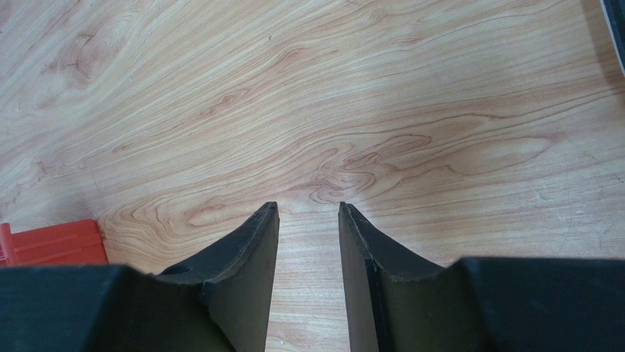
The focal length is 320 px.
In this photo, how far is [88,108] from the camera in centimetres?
33.9

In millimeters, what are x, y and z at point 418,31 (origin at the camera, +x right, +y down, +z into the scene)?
(59, -76, 166)

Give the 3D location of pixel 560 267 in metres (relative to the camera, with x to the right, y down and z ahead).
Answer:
(0.027, 0.010, 0.034)

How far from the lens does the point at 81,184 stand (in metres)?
0.359

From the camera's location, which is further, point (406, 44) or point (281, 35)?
point (281, 35)

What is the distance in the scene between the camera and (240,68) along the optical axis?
22.9 centimetres

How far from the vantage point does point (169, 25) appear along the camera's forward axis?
0.264 meters

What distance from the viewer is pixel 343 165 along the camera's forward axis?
19.5 centimetres

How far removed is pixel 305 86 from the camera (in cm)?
20.3

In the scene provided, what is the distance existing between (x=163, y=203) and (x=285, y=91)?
16.1 cm

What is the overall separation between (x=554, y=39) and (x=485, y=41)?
2.7 centimetres

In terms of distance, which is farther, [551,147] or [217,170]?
[217,170]

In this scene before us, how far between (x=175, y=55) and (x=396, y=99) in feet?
0.631

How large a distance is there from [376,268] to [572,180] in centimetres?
12.4

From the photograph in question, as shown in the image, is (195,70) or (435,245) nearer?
(435,245)

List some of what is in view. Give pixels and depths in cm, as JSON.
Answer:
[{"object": "red bin", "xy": [54, 242], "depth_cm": 30.7}]

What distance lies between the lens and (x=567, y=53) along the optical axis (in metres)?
0.137

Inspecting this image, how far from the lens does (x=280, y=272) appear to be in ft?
0.741
